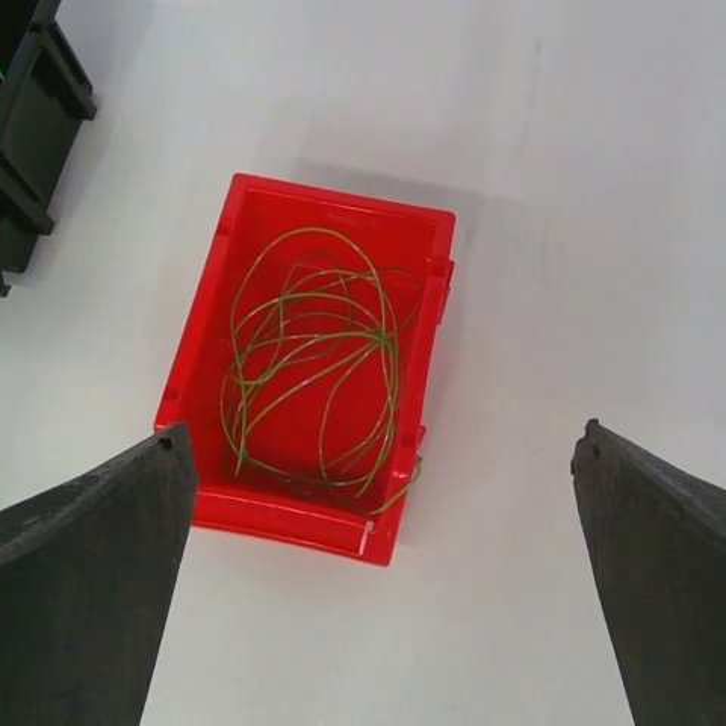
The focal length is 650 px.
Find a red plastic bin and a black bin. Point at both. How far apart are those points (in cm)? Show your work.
Red plastic bin: pixel (403, 233), depth ≈ 34.9 cm
Black bin: pixel (11, 177), depth ≈ 36.0 cm
Difference across the image ≈ 22.0 cm
Depth difference = 36.0 − 34.9 = 1.1 cm
Distance = √(difference across the image² + depth difference²) = √(22.0² + 1.1²) = 22.0 cm
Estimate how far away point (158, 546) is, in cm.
12.1
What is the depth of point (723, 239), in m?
0.422
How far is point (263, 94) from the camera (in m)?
0.448
